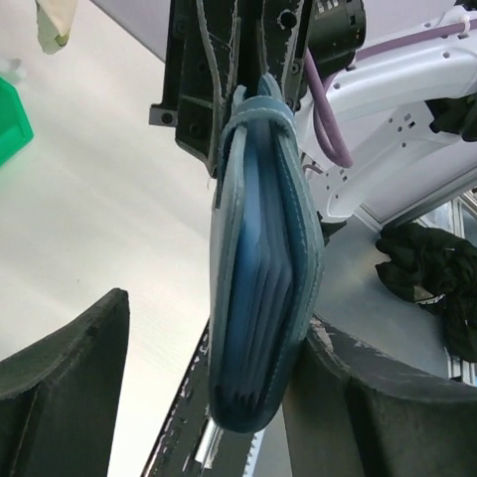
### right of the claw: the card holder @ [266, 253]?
Yes.

